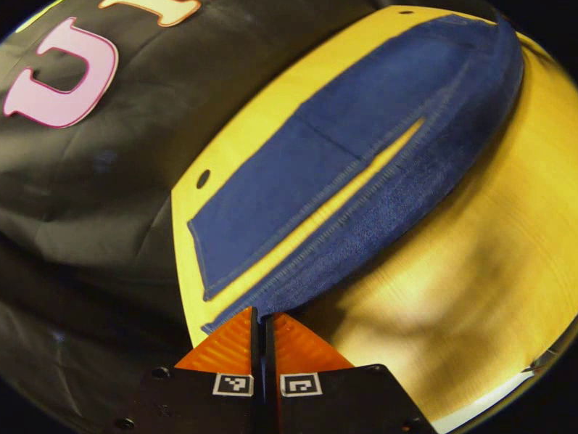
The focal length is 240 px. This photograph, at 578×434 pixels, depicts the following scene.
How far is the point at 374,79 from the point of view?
12.31 inches

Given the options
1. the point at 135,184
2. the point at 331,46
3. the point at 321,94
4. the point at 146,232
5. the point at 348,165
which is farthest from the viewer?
the point at 146,232

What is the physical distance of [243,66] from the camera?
483 mm

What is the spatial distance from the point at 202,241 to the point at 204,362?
35.6cm

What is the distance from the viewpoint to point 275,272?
0.262 m

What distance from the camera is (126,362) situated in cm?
38.0

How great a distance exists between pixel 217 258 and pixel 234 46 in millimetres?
572

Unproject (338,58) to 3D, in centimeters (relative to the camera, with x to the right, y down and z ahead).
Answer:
(13.0, -42.8, 42.5)

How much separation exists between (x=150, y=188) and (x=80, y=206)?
9.82 inches

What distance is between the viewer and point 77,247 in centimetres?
54.3

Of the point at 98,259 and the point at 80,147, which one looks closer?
the point at 80,147

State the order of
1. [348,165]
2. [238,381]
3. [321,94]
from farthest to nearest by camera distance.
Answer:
[321,94] → [348,165] → [238,381]

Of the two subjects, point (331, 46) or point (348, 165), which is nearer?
point (348, 165)

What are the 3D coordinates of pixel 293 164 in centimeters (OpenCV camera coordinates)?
(0.7, -9.0, 34.2)

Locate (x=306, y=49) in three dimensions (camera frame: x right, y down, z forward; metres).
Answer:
(0.068, -0.561, 0.519)

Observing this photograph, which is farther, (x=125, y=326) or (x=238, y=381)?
(x=125, y=326)

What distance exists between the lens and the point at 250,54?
1.527 ft

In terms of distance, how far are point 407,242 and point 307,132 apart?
261 millimetres

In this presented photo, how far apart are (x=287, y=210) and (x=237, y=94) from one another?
0.464m

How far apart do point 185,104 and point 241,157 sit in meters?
0.252

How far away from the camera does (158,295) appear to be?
723mm

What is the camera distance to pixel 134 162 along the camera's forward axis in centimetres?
52.9

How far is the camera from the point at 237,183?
42.1cm
